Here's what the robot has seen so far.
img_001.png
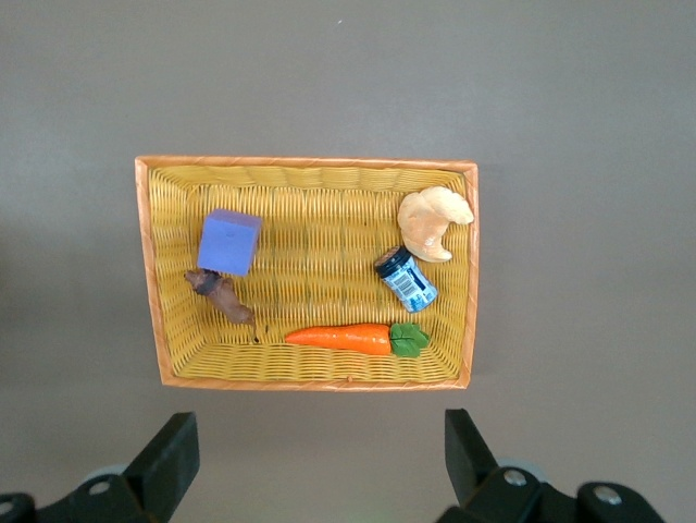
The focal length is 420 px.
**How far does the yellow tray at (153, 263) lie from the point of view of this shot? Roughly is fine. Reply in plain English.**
The z-distance from the camera to the yellow tray at (153, 263) is 496mm.

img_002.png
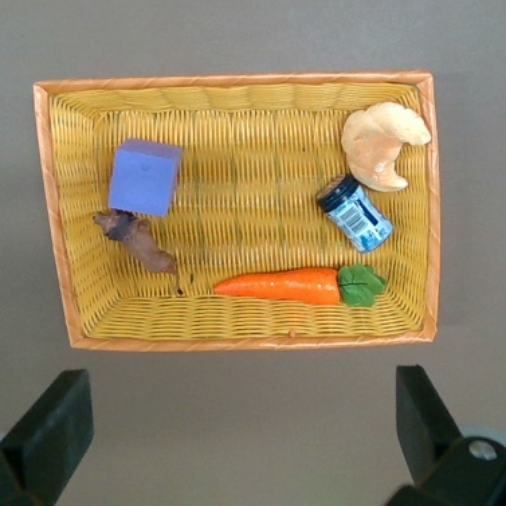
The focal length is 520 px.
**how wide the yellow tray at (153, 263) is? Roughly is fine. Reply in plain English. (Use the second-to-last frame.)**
The real-world width of the yellow tray at (153, 263) is close to 284mm.

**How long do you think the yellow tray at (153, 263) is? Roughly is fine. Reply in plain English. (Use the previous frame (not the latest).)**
Physically, the yellow tray at (153, 263) is about 399mm in length.

